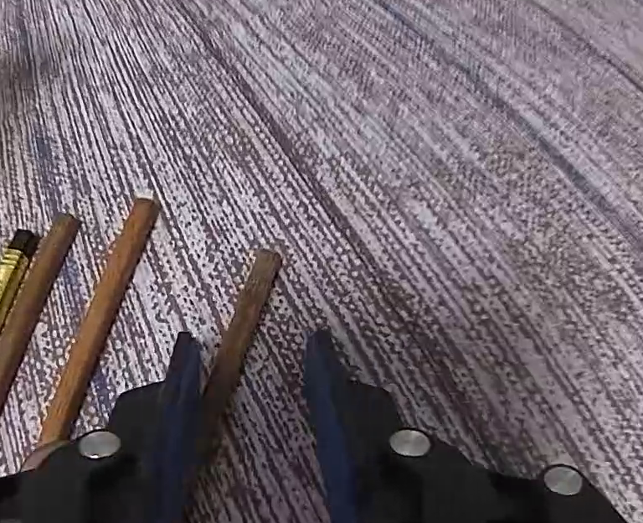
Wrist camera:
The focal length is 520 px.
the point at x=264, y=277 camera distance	14.3 centimeters
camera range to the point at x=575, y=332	13.5 centimeters
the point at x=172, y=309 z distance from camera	14.0 centimeters
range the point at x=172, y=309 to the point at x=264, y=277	2.7 centimeters
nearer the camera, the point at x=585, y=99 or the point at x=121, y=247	The point at x=121, y=247
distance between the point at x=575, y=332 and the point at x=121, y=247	13.6 centimeters
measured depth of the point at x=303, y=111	18.2 centimeters
